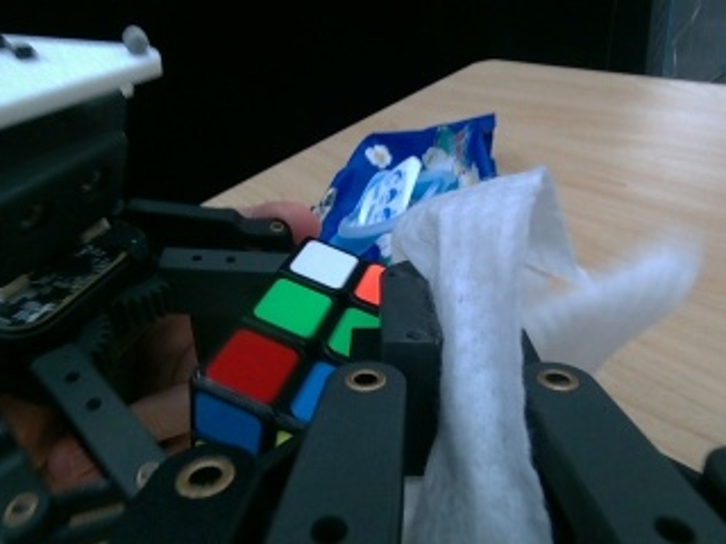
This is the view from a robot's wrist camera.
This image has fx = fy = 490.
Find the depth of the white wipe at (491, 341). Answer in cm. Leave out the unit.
7.8

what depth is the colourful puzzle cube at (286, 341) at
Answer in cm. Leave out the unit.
12.7

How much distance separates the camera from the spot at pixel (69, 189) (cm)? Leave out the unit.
12.0

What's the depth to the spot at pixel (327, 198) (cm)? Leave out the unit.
38.3

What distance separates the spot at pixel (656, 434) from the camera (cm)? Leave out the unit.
19.9

